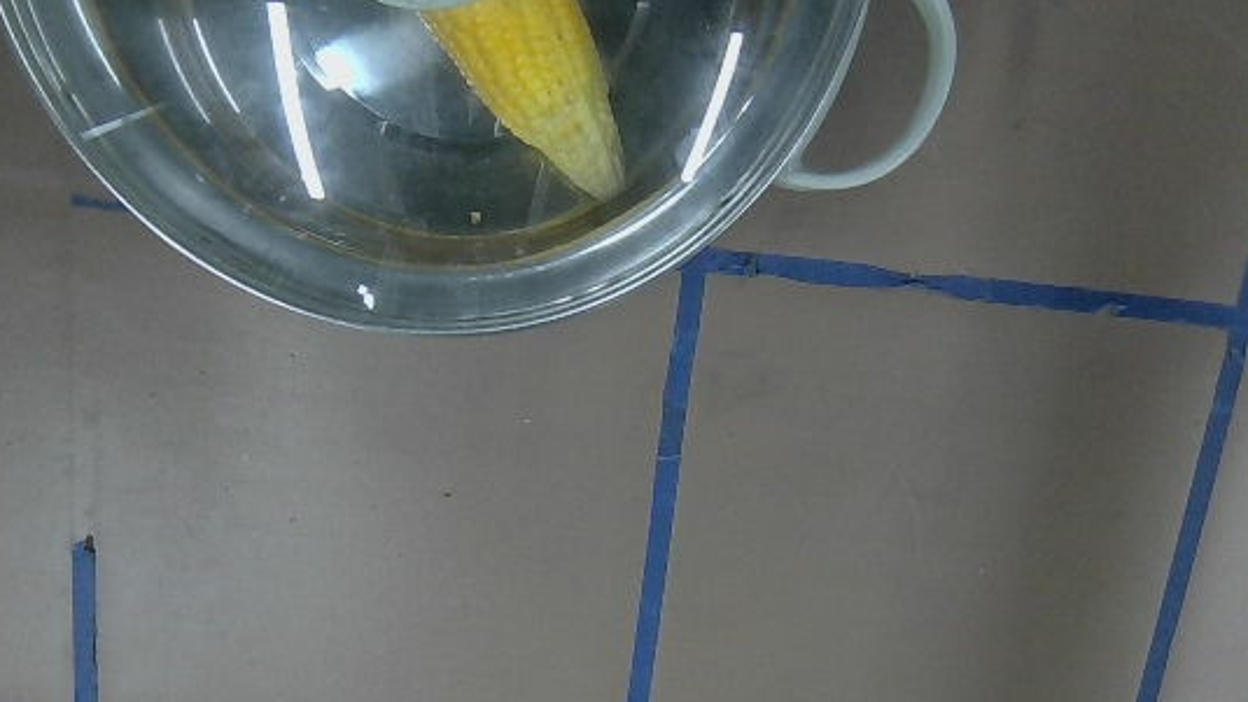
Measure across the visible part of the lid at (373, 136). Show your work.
Physical size ≈ 20.6 cm
Edge pixels: (68, 136), (805, 136)
Apparent size = 805 - 68 = 737 px
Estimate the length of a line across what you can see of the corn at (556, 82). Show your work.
Physical size ≈ 3.7 cm
Edge pixels: (496, 116), (598, 60)
Apparent size = sqrt((598 - 496)^2 + (116 - 60)^2) = 116 px
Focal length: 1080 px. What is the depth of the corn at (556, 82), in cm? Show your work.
Depth = focal length * physical size / apparent size = 1080 * 3.7 / 116 = 34.4 cm
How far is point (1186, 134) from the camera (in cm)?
43.7
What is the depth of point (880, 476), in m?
0.469
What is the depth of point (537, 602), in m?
0.477
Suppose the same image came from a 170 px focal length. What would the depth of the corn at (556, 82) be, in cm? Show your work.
Depth = focal length * physical size / apparent size = 170 * 3.7 / 116 = 5.4 cm
